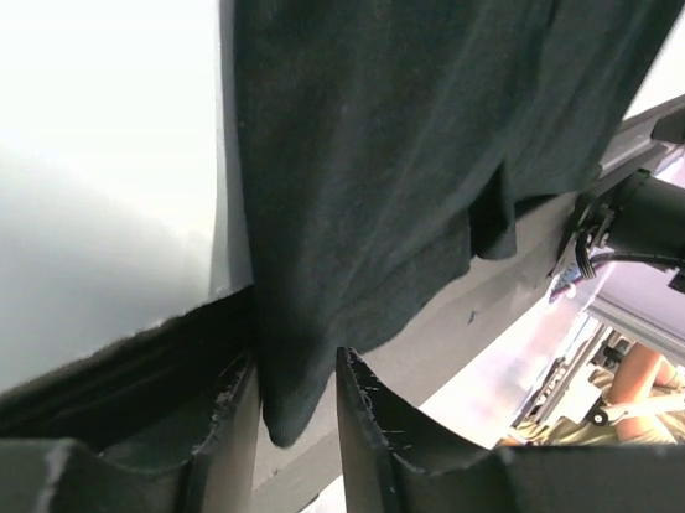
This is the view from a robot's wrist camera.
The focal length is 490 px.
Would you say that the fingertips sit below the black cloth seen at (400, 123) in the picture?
yes

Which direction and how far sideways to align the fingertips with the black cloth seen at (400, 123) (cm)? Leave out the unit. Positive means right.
3.0

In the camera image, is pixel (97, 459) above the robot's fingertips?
no

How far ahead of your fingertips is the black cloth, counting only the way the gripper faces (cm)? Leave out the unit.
3.7

